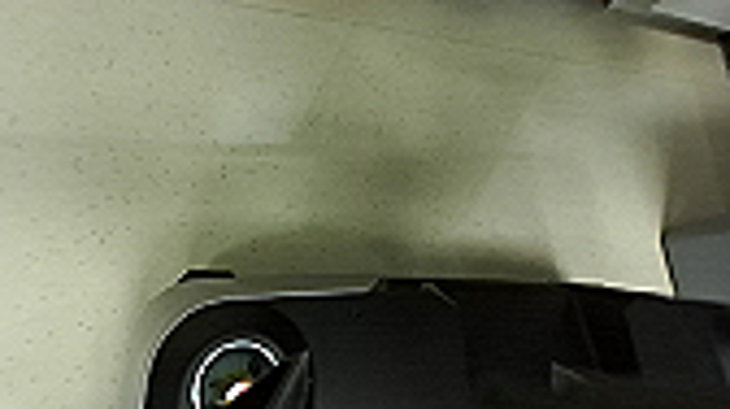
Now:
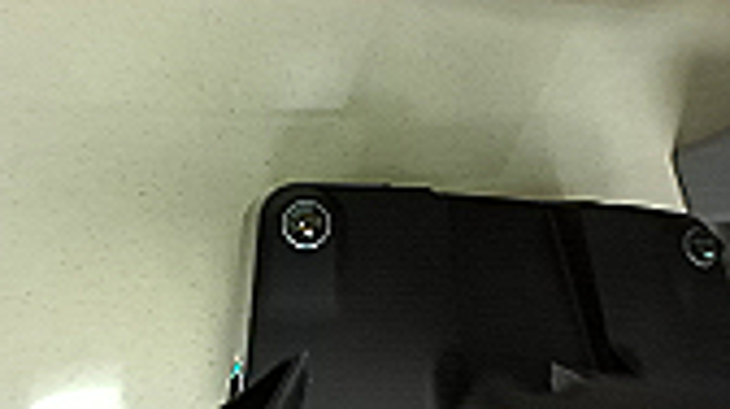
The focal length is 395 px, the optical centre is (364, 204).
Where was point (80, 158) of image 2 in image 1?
out of view
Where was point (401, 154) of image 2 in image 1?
[370, 199]
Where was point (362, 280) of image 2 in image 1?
out of view
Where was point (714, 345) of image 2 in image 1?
out of view
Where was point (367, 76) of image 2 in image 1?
[327, 96]
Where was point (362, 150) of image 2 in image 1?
[320, 193]
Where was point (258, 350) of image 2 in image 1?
out of view
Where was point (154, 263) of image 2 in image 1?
out of view
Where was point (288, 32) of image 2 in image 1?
[223, 32]
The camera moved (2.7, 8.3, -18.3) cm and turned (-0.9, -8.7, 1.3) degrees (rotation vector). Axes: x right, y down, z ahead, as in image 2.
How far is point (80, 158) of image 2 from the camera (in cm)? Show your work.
Match in image 1: out of view, so can't triangulate
Depth ≈ 67.5 cm
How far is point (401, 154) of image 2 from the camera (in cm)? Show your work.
Match in image 1: (370, 199)
Lens distortion: small
With the camera's turn undone = (370, 199) rotated by (0.9, 8.7, -1.3) degrees = (430, 192)
Shift in y = 192 − 154 = 38 px
Pixels from centre = 192 − 204 = -12 px
Depth = (focal length × move down − pixels from centre × move ahead) ÷ shift = (395 × 8.3 − (-12) × (-18.3)) ÷ 38 = (3278.5 − 219.6) ÷ 38 = 3058.9 ÷ 38 = 80.5 cm
